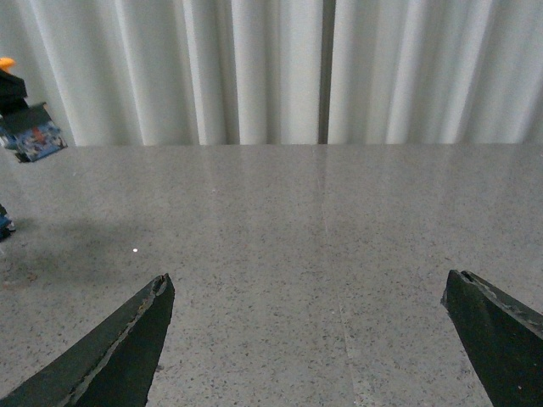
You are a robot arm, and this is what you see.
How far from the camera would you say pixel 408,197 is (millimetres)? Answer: Around 478 millimetres.
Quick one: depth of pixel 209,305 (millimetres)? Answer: Roughly 307 millimetres from the viewpoint.
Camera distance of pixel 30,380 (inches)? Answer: 2.4 inches or so.
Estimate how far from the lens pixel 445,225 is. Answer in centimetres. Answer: About 41.6 centimetres from the camera.
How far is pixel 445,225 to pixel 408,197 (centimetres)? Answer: 7.5 centimetres
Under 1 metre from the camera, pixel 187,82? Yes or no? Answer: yes
